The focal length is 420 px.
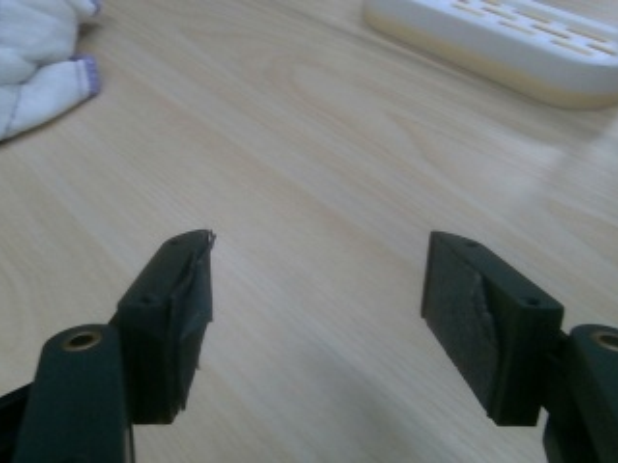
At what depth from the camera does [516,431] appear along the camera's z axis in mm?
132

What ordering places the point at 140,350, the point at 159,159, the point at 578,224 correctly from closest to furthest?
1. the point at 140,350
2. the point at 578,224
3. the point at 159,159

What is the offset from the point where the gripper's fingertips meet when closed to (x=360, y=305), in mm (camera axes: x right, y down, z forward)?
(18, 21, 45)

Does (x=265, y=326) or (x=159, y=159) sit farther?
(x=159, y=159)

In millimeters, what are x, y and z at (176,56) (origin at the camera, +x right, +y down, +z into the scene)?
(-83, -110, 257)

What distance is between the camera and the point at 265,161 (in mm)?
202

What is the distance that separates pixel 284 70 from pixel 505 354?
21.3cm

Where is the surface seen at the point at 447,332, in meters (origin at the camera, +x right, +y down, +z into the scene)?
(0.030, 0.022, 0.095)

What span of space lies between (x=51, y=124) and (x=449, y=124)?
21.2cm

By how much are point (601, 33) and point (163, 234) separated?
0.848 feet

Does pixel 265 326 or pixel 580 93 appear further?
pixel 580 93

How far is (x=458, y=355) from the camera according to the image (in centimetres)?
9.0

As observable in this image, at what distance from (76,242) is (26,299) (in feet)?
0.098

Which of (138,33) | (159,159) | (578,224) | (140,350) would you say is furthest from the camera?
(138,33)

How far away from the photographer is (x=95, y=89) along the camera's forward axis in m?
0.232

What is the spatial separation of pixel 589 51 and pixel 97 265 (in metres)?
0.269

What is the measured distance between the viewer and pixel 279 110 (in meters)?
0.225

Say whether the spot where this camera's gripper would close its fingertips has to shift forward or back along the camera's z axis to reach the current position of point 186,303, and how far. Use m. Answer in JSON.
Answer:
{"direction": "back", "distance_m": 0.038}

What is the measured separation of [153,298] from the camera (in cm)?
6.8

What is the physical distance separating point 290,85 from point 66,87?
0.408 ft

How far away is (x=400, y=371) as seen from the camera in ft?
0.470

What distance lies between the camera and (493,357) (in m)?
0.077

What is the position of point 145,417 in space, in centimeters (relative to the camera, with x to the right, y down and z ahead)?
(-2.7, 3.1, 6.8)

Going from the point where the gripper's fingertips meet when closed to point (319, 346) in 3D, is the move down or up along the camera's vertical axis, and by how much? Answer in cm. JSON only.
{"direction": "down", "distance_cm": 3.4}

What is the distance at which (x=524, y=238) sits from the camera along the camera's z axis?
176 millimetres

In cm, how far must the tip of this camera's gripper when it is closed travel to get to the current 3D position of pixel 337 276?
5.4

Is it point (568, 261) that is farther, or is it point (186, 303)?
point (568, 261)
